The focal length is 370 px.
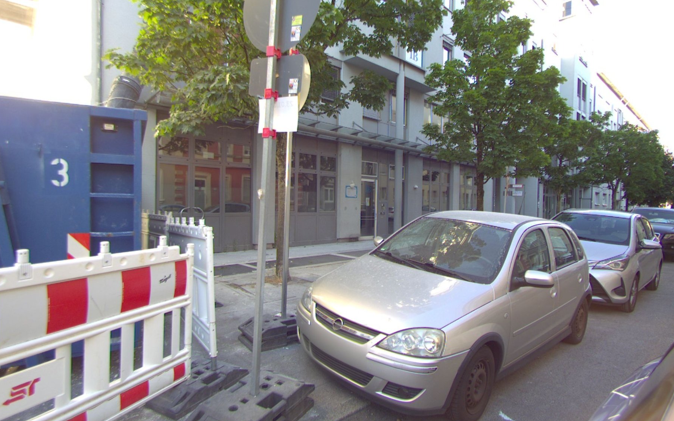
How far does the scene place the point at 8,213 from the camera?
2592 millimetres

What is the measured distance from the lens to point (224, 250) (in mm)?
10094

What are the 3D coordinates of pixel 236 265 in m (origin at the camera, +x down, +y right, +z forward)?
(1.13, -2.17, 7.91)

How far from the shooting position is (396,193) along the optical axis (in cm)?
1421

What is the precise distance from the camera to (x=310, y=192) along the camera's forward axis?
1223cm

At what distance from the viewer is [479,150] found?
11.7 metres

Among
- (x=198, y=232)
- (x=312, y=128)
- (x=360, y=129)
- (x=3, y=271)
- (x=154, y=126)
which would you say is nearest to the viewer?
(x=3, y=271)

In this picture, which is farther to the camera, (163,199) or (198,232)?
(198,232)

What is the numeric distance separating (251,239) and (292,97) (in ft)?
28.9

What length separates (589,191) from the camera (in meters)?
38.8

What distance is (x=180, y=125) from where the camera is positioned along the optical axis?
16.8ft

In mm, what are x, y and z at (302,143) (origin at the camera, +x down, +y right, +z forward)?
(-2072, -1103, 11900)

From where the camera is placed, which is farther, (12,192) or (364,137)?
(364,137)

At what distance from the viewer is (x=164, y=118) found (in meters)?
5.46

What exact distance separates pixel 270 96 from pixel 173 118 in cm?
347

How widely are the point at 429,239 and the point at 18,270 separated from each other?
341 centimetres

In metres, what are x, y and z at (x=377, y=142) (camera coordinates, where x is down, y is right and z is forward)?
(-2.23, 1.35, 12.57)

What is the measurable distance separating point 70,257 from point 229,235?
7473 mm

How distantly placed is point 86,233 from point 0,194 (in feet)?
1.88

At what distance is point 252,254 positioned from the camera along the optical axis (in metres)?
9.64

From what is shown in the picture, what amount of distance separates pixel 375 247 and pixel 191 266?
5.15 metres

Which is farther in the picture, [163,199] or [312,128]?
[312,128]

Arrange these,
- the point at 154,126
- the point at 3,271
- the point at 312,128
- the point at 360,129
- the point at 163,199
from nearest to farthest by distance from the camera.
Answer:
1. the point at 3,271
2. the point at 154,126
3. the point at 163,199
4. the point at 312,128
5. the point at 360,129
